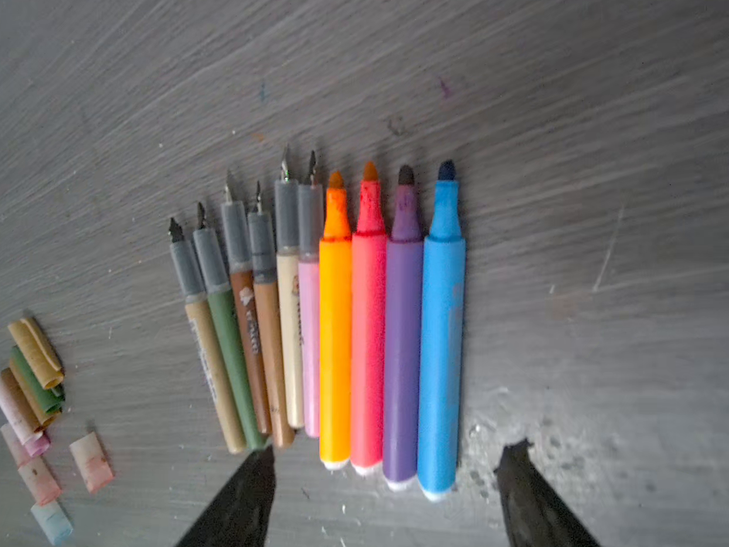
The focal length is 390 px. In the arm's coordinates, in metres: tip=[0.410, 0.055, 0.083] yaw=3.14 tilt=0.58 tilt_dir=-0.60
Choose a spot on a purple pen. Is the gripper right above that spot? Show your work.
Purple pen: pixel (407, 241)
Where the gripper would land: (465, 362)
Offset right in the picture ≈ -0.020 m
Offset up in the picture ≈ 0.043 m
Picture right, in the arm's axes = (cos(yaw), sin(yaw)) = (cos(3.14), sin(3.14)) = (-1.000, 0.002)
Picture up, in the arm's axes = (-sin(yaw), cos(yaw)) = (-0.002, -1.000)
Move = offset right × picture right + offset up × picture up = -0.020 × (-1.000, 0.002) + 0.043 × (-0.002, -1.000) = (0.020, -0.043) m
Target = tip + move = (0.410, 0.055) + (0.020, -0.043) = (0.430, 0.012) m
Distance to move = √(0.020² + (-0.043)²) = 0.047 m
Lined up (within 0.02 m)? 0.047 ≥ 0.02, so no
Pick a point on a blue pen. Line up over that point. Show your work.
Blue pen: pixel (442, 285)
Where the gripper would land: (465, 362)
Offset right in the picture ≈ -0.007 m
Offset up in the picture ≈ 0.028 m
Picture right, in the arm's axes = (cos(yaw), sin(yaw)) = (cos(3.14), sin(3.14)) = (-1.000, 0.002)
Picture up, in the arm's axes = (-sin(yaw), cos(yaw)) = (-0.002, -1.000)
Move = offset right × picture right + offset up × picture up = -0.007 × (-1.000, 0.002) + 0.028 × (-0.002, -1.000) = (0.007, -0.028) m
Target = tip + move = (0.410, 0.055) + (0.007, -0.028) = (0.417, 0.027) m
Distance to move = √(0.007² + (-0.028)²) = 0.029 m
Lined up before the move (within 0.02 m)? 0.029 ≥ 0.02, so no
